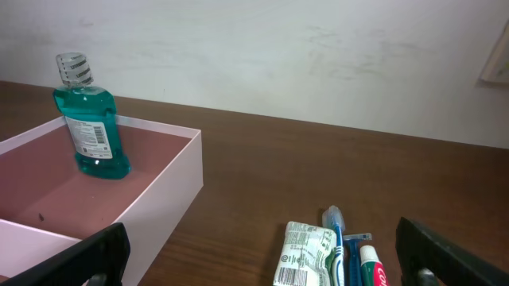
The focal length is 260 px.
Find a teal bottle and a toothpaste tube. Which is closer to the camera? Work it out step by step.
Teal bottle: pixel (83, 100), depth ~ 31.1 cm
Toothpaste tube: pixel (374, 271), depth ~ 25.2 cm
Comparison: 25.2 < 31.1
Answer: toothpaste tube
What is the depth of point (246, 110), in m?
0.635
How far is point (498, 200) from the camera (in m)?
0.405
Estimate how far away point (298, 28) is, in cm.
53.3
